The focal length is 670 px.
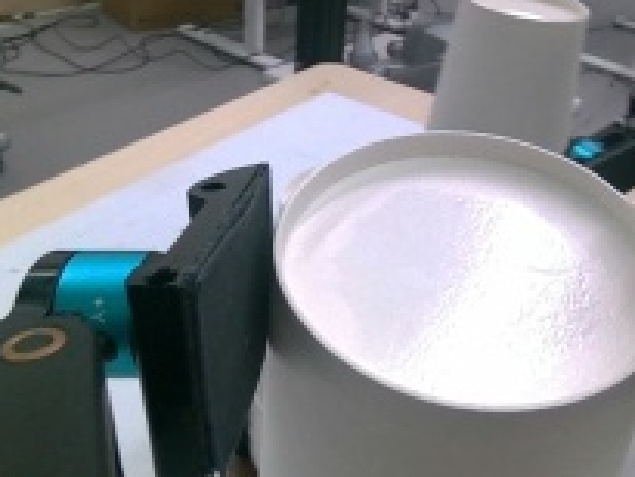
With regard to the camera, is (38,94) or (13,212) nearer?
(13,212)

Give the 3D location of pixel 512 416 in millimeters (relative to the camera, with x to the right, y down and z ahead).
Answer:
(22, 20, 74)

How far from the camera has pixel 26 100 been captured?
2039mm

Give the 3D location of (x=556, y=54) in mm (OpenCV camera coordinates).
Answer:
(96, -74, 258)

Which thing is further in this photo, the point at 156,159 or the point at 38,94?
the point at 38,94

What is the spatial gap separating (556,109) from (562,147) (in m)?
0.020

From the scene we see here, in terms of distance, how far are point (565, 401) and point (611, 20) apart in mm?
3544

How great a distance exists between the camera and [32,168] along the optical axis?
1.736m

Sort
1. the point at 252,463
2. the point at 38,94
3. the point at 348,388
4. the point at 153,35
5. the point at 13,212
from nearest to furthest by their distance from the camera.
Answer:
the point at 348,388
the point at 252,463
the point at 13,212
the point at 38,94
the point at 153,35

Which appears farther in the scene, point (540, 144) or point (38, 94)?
point (38, 94)

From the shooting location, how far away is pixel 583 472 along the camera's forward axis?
0.083 metres

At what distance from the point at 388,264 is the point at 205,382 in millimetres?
30

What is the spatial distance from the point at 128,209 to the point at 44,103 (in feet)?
5.642

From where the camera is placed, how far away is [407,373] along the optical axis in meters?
0.081

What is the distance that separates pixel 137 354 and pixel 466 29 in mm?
230

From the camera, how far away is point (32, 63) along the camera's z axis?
226.2 centimetres

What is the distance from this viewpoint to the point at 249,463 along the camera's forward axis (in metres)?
0.300

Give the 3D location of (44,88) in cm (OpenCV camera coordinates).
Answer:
(-81.1, -45.5, 211.1)

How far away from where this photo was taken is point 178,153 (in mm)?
554

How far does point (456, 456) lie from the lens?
78 millimetres

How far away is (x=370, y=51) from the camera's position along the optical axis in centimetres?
238.8

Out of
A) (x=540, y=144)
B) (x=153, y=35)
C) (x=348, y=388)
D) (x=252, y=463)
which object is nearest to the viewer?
(x=348, y=388)
